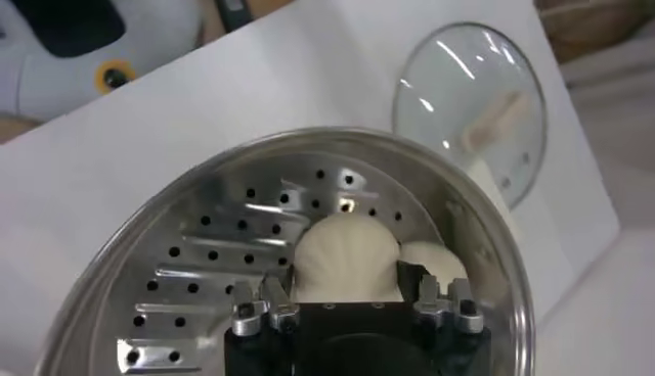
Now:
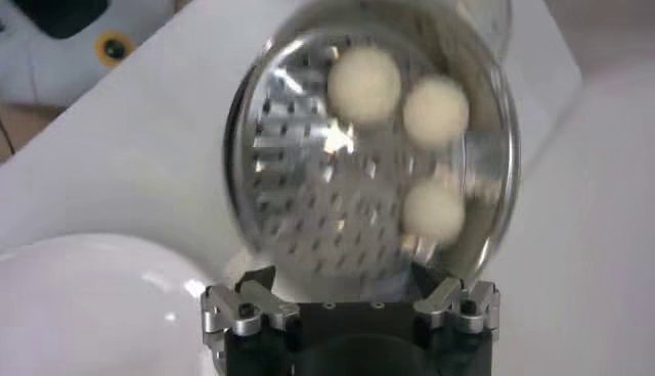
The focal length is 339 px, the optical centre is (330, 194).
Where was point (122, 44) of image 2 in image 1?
[124, 75]
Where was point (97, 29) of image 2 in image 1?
[103, 55]
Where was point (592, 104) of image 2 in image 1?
[629, 264]
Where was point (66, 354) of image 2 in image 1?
out of view
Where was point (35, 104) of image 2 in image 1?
[16, 115]
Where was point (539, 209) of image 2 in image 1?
out of view
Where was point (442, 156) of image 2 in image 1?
hidden
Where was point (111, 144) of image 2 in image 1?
out of view
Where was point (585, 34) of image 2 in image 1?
[627, 171]
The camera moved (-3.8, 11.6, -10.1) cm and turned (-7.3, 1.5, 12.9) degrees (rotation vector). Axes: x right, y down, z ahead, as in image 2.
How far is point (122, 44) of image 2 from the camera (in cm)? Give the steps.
In image 1: (124, 75)
Lens distortion: small
Corrected for the turn = (124, 75) rotated by (7.3, -1.5, -12.9) degrees = (74, 76)
Disparity in x = 74 − 122 = -48 px
Pixels from centre = 74 − 330 = -256 px
Depth = (focal length × move right − pixels from centre × move ahead) ÷ disparity = (339 × (-3.8) − (-256) × (-10.1)) ÷ (-48) = (-1288.2 − 2585.6) ÷ (-48) = -3873.8 ÷ (-48) = 80.7 cm
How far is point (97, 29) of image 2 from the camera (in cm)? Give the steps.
In image 1: (103, 55)
Lens distortion: small
Corrected for the turn = (103, 55) rotated by (7.3, -1.5, -12.9) degrees = (45, 60)
Disparity in x = 45 − 97 = -52 px
Pixels from centre = 45 − 330 = -285 px
Depth = (focal length × move right − pixels from centre × move ahead) ÷ disparity = (339 × (-3.8) − (-285) × (-10.1)) ÷ (-52) = (-1288.2 − 2878.5) ÷ (-52) = -4166.7 ÷ (-52) = 80.1 cm
